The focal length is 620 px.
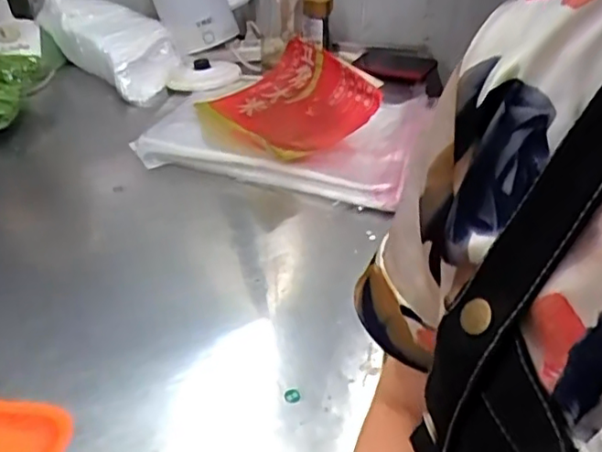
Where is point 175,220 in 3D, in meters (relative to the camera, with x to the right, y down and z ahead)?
(-0.200, -0.008, 0.989)

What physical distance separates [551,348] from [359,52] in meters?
1.185

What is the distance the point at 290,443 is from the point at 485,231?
1.443 feet

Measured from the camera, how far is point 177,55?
4.310 ft

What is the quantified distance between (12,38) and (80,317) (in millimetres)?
1117

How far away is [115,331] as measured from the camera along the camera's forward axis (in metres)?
0.757

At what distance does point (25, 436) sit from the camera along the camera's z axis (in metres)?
0.516

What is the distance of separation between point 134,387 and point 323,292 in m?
0.263

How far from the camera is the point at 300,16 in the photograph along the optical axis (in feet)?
3.906

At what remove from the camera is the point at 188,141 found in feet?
3.532

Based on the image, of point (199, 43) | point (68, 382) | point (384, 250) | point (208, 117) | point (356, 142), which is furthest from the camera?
point (199, 43)

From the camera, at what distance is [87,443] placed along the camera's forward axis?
64.1 cm

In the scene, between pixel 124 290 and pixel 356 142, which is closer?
pixel 124 290

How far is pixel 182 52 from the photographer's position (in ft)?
4.292

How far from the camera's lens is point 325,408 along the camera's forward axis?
26.28 inches

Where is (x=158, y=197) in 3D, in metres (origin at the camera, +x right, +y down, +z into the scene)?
(-0.236, -0.048, 1.035)

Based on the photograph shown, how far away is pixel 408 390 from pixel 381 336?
0.263ft

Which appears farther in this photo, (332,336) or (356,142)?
(356,142)

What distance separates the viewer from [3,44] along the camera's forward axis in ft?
5.211

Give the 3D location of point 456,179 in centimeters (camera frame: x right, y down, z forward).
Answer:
(7.3, -2.2, 29.2)

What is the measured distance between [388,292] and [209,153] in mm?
727

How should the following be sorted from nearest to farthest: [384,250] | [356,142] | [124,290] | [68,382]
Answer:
[384,250]
[68,382]
[124,290]
[356,142]

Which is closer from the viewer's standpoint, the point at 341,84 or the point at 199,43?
the point at 341,84
